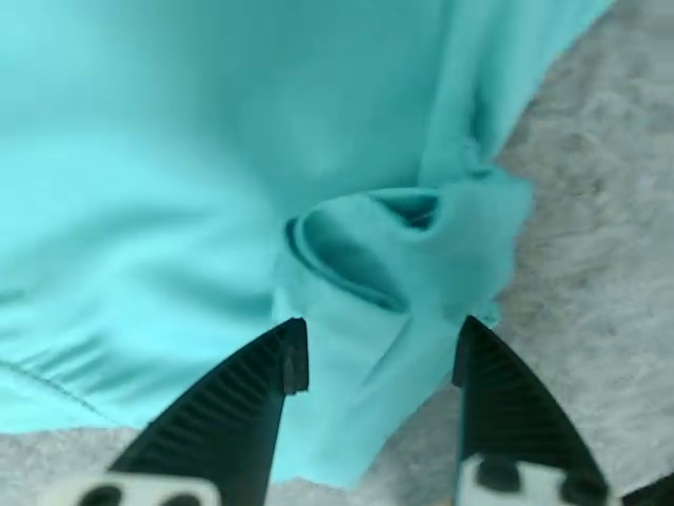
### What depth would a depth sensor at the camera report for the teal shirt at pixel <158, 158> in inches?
5.5in or so.

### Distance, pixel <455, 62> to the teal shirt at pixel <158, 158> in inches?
About 3.5in apart.

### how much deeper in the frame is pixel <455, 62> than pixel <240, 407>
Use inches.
About 1.3in.

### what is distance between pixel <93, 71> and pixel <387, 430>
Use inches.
Roughly 6.0in.

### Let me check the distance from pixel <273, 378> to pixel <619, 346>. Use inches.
~5.6in

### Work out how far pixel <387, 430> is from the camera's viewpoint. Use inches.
It's about 7.1in away.

